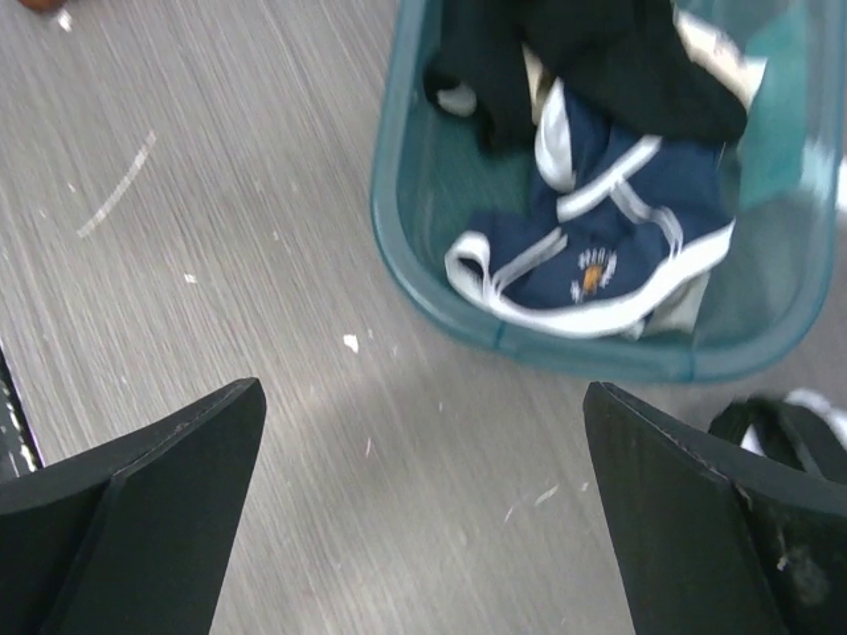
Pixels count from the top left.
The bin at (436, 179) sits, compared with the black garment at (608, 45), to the left in the photo.
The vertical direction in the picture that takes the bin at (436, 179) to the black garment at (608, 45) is up.
